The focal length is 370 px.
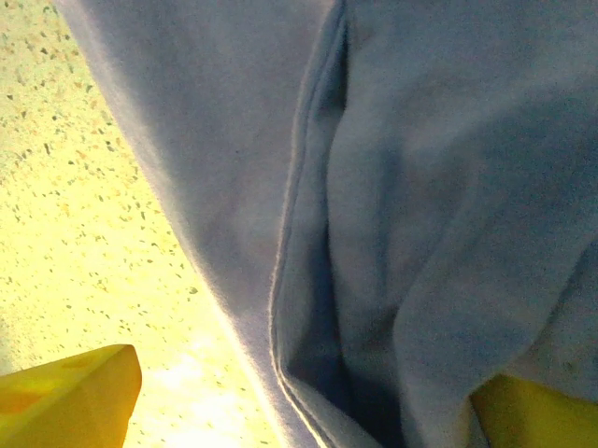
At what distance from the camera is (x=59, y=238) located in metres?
0.16

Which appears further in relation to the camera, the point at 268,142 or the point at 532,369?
the point at 268,142

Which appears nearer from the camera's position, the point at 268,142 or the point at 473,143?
the point at 473,143

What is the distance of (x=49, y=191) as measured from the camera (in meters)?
0.15

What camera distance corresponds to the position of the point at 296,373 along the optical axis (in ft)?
0.29

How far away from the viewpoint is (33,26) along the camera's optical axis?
0.11 m

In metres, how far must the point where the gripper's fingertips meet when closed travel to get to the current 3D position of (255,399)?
0.06

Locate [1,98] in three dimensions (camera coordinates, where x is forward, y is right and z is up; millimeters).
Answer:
(136, -112, 48)

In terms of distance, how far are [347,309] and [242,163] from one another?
0.05m

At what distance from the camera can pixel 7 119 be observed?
139 millimetres

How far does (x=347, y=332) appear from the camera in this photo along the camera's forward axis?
0.306 ft

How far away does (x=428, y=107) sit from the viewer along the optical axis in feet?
0.24

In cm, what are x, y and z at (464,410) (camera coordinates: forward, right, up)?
(7.9, 3.6, -4.0)

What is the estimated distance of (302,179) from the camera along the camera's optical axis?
0.292 feet

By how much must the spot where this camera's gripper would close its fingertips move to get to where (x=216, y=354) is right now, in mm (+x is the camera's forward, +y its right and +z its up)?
(46, -33, -14)

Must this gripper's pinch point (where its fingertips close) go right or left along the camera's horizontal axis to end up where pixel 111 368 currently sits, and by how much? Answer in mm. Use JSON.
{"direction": "left", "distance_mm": 44}

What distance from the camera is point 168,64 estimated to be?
9.6 centimetres

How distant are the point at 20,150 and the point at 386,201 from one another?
0.15 m

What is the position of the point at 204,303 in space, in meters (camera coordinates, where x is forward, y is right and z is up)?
(0.130, -0.034, -0.027)

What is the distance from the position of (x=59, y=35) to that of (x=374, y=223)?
0.362 feet

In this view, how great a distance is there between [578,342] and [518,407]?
0.02 meters

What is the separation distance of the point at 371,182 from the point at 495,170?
0.02 metres

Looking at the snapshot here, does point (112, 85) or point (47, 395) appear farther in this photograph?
point (112, 85)

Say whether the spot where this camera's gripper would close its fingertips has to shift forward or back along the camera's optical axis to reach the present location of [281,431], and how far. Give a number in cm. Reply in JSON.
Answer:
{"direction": "forward", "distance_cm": 4.0}
